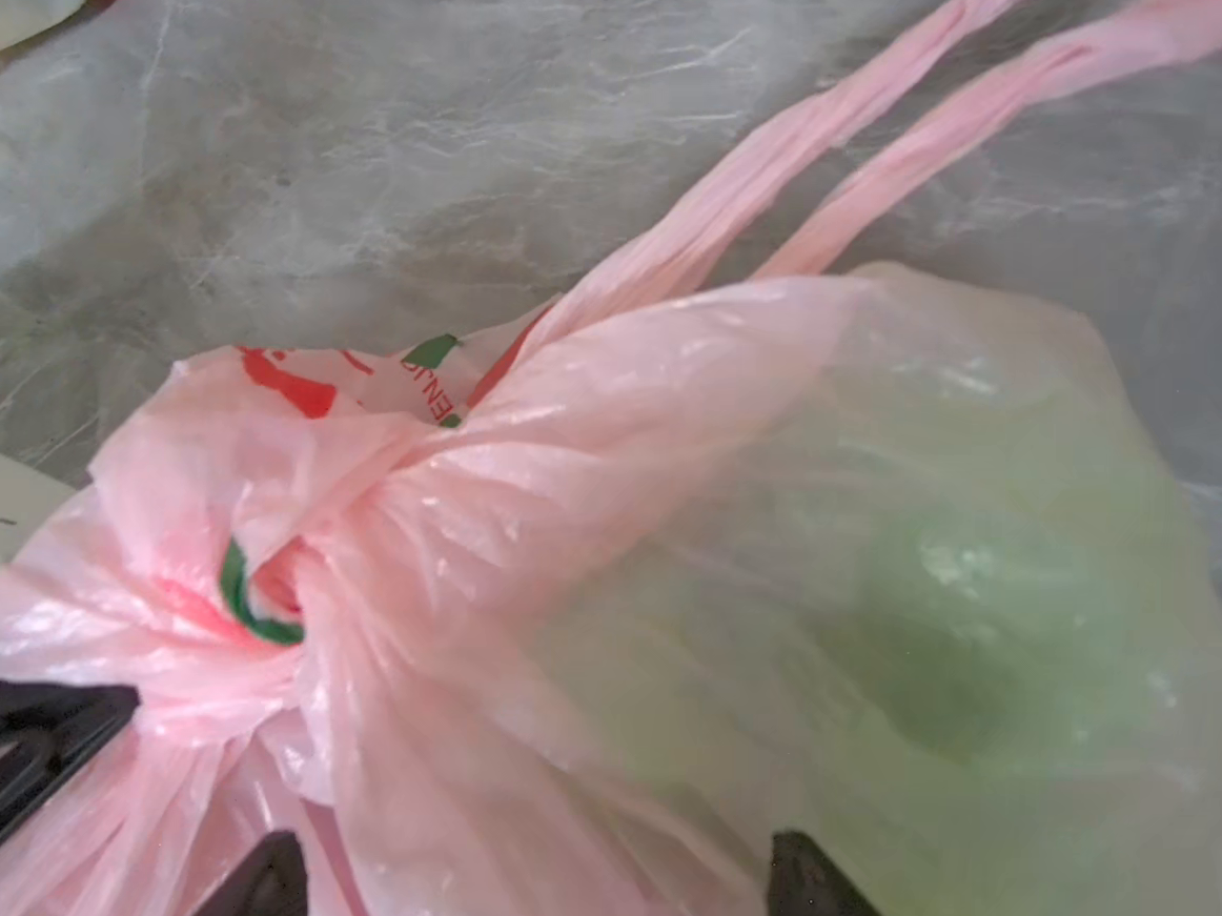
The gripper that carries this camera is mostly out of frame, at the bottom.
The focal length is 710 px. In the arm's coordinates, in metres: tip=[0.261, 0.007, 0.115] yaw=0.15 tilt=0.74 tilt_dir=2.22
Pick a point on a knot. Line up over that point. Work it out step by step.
Knot: at (289, 593)
Where the gripper would land: (692, 735)
Error right in the image ≈ -0.037 m
Error up in the image ≈ 0.034 m
Image right, in the arm's axes = (cos(yaw), sin(yaw)) = (cos(0.15), sin(0.15)) = (0.989, 0.149)
Image up, in the arm's axes = (-sin(yaw), cos(yaw)) = (-0.149, 0.989)
Move = error right × image right + error up × image up = -0.037 × (0.989, 0.149) + 0.034 × (-0.149, 0.989) = (-0.042, 0.028) m
Target = tip + move = (0.261, 0.007) + (-0.042, 0.028) = (0.219, 0.035) m
Length of the move = √((-0.042)² + 0.028²) = 0.050 m
Lined up to begin with (within 0.02 m)? 0.050 ≥ 0.02, so no
